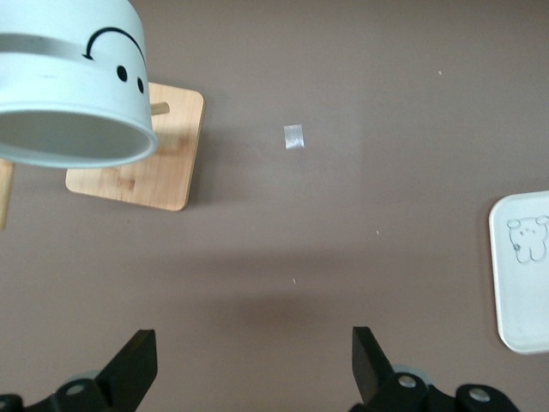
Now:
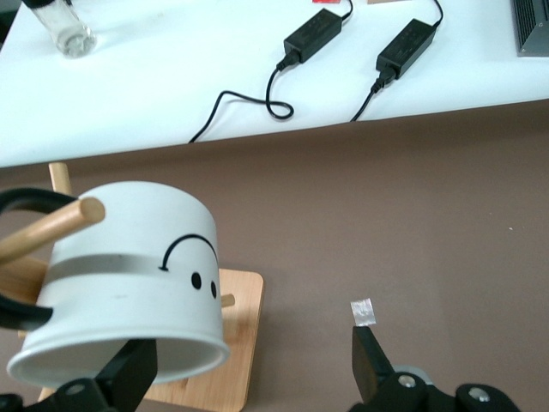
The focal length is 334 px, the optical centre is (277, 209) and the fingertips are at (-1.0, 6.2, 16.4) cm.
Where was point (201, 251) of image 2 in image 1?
[125, 46]
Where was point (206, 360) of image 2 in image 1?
[139, 149]
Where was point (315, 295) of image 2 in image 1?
[252, 118]
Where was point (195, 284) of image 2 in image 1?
[121, 76]
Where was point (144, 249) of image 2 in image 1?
[65, 34]
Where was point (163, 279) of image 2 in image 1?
[88, 66]
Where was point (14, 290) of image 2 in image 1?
out of view
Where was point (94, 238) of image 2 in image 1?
[9, 16]
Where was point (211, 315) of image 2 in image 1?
[138, 106]
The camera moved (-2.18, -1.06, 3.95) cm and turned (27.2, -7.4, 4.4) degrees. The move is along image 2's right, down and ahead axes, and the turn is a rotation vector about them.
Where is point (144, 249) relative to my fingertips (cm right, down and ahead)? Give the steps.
Same point in image 1: (65, 34)
Lens distortion: small, but the parallax is too slight for a reliable depth
Depth ≈ 15.2 cm
Right of the camera = (x - centre x) · depth / focal length = (144 - 277) · 15.2 / 334 = -6.1 cm
Down from the camera = (y - centre y) · depth / focal length = (249 - 209) · 15.2 / 334 = 1.8 cm
From the fingertips = (right, down, depth) - fingertips = (-6.1, 1.8, 15.2) - (-1.0, 6.2, 16.4) = (-5.1, -4.4, -1.2) cm
Is that point where the fingertips would close? no
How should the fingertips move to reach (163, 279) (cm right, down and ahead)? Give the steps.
Same point in image 1: (88, 66)
Lens distortion: small
Corrected for the turn = (88, 66) rotated by (-27.2, 7.4, -4.4) degrees = (149, 247)
Parallax in y = 247 - 279 = -32 px
Pixels from centre = 247 - 209 = 38 px
Depth = (focal length · move down - pixels from centre · move ahead) / parallax = (334 · (-1.06) - 38 · 3.95) / (-32) = (-354.04 - 150.1) / (-32) = -504.14 / (-32) = 15.8 cm
Right of the camera = (x - centre x) · depth / focal length = (163 - 277) · 15.8 / 334 = -5.4 cm
Down from the camera = (y - centre y) · depth / focal length = (279 - 209) · 15.8 / 334 = 3.3 cm
From the fingertips = (right, down, depth) - fingertips = (-5.4, 3.3, 15.8) - (-1.0, 6.2, 16.4) = (-4.4, -2.9, -0.6) cm
Is that point where the fingertips would close? no
